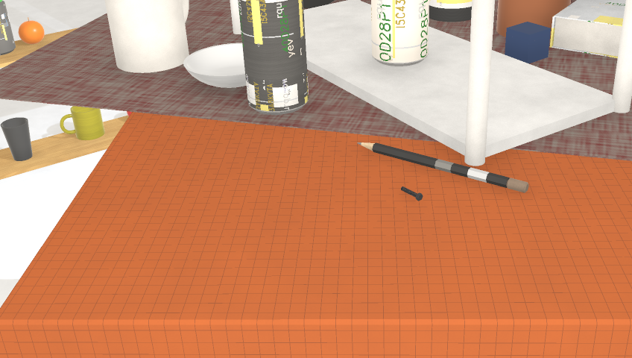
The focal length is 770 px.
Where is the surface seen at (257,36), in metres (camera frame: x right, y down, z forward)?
(-0.047, -0.114, 0.619)

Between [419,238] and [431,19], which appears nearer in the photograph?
[419,238]

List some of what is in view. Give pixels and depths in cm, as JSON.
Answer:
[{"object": "pencil", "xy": [448, 166], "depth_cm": 54.6}, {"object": "cube", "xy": [528, 42], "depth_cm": 71.9}, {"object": "bowl", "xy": [218, 64], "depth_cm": 75.1}]

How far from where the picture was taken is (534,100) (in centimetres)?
62.9

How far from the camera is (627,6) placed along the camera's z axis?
58.4cm

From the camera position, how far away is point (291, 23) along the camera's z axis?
0.618 metres

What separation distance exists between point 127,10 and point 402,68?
26.7 centimetres

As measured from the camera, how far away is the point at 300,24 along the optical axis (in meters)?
0.627

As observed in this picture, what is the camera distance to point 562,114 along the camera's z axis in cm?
60.2

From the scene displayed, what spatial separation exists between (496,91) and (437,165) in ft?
0.443

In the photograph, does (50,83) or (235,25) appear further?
(235,25)

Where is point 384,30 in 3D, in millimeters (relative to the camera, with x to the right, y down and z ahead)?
(62, -135, 698)

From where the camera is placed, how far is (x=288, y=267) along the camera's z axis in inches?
17.98

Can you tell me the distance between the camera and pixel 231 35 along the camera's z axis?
0.853 metres

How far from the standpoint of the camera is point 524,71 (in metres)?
0.685

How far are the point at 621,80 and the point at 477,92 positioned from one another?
156 millimetres

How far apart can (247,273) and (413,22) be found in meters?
0.334

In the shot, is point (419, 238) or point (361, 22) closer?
point (419, 238)
